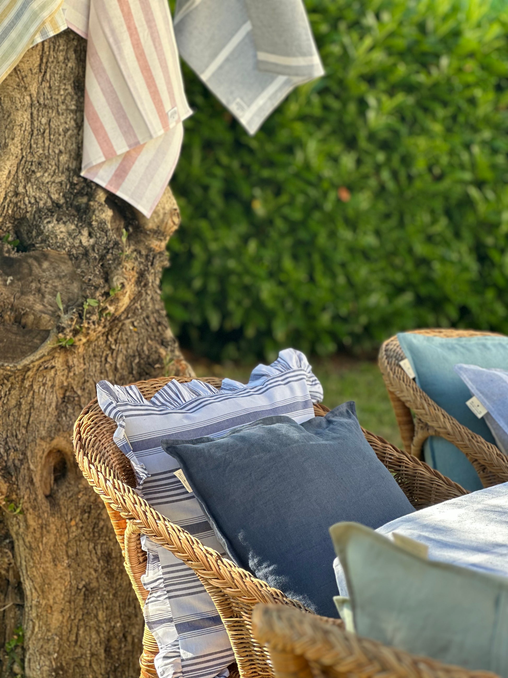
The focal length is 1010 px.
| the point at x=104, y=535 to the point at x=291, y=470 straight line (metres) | 0.7 |
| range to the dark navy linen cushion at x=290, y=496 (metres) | 1.9 |
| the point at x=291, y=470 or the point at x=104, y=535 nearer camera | point at x=291, y=470 |
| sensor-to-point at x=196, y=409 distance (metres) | 2.2 |
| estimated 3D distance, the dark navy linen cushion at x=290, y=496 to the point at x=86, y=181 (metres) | 0.9 |
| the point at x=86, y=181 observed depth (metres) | 2.4 |
